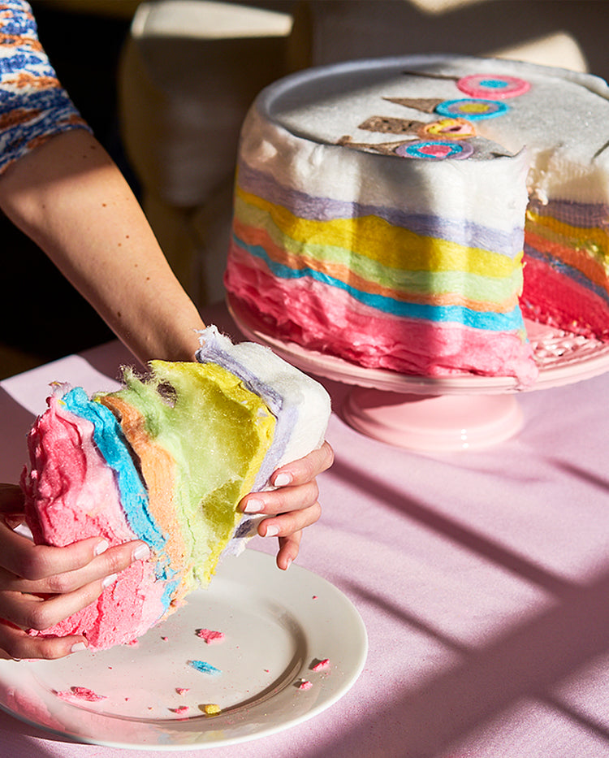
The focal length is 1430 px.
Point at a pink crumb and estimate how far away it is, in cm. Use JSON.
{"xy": [80, 695], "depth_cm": 76.4}
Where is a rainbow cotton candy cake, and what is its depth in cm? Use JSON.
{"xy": [166, 470], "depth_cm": 76.3}
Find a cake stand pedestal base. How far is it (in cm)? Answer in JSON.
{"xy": [433, 419], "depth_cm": 104.9}
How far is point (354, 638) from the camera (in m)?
0.795
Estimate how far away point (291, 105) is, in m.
1.121
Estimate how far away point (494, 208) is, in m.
0.975
